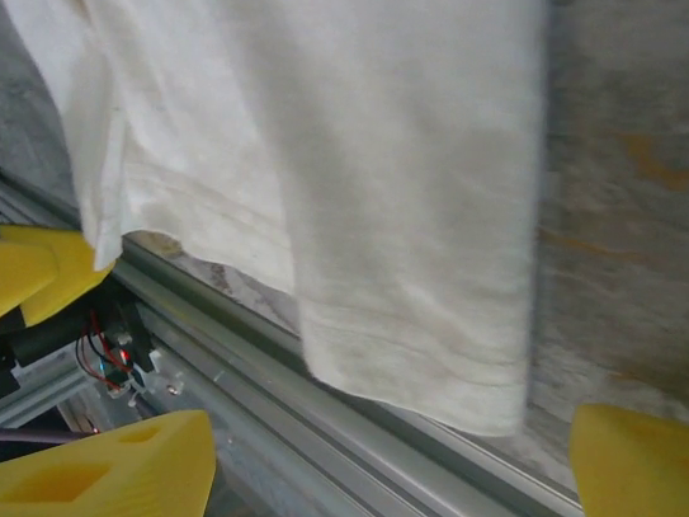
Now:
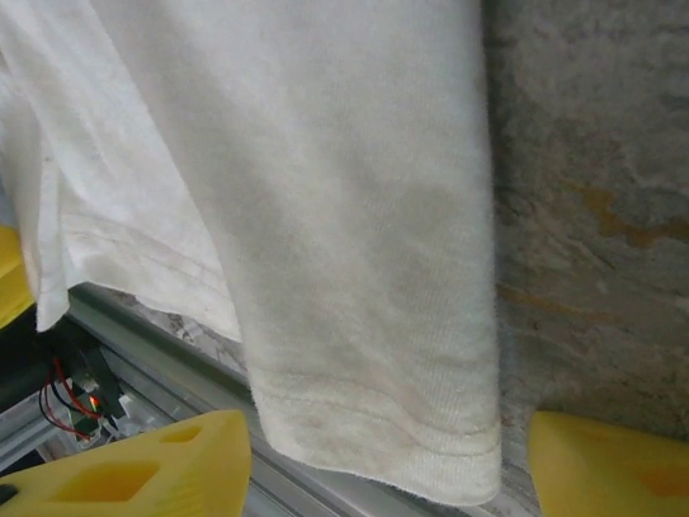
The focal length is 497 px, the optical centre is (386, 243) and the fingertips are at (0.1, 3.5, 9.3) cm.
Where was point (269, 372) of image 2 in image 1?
[319, 304]
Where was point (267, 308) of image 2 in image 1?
[322, 243]
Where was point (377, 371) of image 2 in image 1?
[418, 307]
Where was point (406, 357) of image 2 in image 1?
[447, 291]
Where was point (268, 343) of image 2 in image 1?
[320, 276]
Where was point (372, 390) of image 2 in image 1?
[412, 324]
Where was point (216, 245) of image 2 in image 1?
[280, 184]
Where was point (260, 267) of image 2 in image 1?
[320, 205]
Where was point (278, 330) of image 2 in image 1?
[331, 265]
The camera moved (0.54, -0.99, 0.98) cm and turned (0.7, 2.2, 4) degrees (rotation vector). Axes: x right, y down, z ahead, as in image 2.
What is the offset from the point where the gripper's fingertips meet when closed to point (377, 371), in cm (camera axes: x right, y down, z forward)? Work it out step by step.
In image 1: (418, 307)
Lens distortion: small
Corrected for the turn = (418, 307) rotated by (-0.7, -2.2, -4) degrees = (404, 311)
Parallax in y = 311 - 371 = -60 px
Pixels from centre = 311 - 243 = 68 px
Depth = (focal length × move down - pixels from centre × move ahead) / parallax = (497 × (-0.99) - 68 × 0.98) / (-60) = (-492.03 - 66.64) / (-60) = -558.67 / (-60) = 9.3 cm
Right of the camera = (x - centre x) × depth / focal length = (377 - 386) × 9.3 / 497 = -0.2 cm
Down from the camera = (y - centre y) × depth / focal length = (371 - 243) × 9.3 / 497 = 2.4 cm
Offset = (right, down, depth) - fingertips = (-0.2, 2.4, 9.3) - (0.1, 3.5, 9.3) = (-0.3, -1.1, 0.0) cm
Between the fingers? maybe
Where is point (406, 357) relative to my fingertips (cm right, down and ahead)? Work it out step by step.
In image 1: (447, 291)
Lens distortion: small
Corrected for the turn = (447, 291) rotated by (-0.7, -2.2, -4) degrees = (431, 293)
Parallax in y = 293 - 357 = -64 px
Pixels from centre = 293 - 243 = 50 px
Depth = (focal length × move down - pixels from centre × move ahead) / parallax = (497 × (-0.99) - 50 × 0.98) / (-64) = (-492.03 - 49) / (-64) = -541.03 / (-64) = 8.5 cm
Right of the camera = (x - centre x) × depth / focal length = (406 - 386) × 8.5 / 497 = 0.3 cm
Down from the camera = (y - centre y) × depth / focal length = (357 - 243) × 8.5 / 497 = 1.9 cm
Offset = (right, down, depth) - fingertips = (0.3, 1.9, 8.5) - (0.1, 3.5, 9.3) = (0.2, -1.6, -0.8) cm
Between the fingers? no
